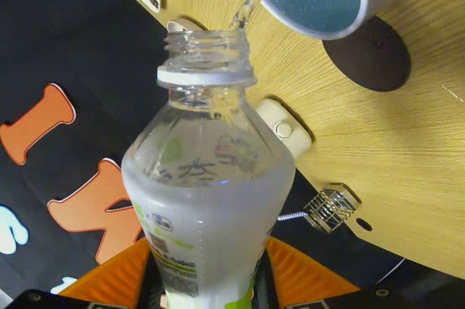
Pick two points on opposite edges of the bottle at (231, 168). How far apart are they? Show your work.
Physical size ≈ 5.7 cm
Opposite edges: (126, 190), (292, 156)
Size in pixels = √((292 − 126)² + (190 − 156)²) = 169 px
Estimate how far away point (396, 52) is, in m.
0.185
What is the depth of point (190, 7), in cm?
42.4
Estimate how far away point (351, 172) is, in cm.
40.6
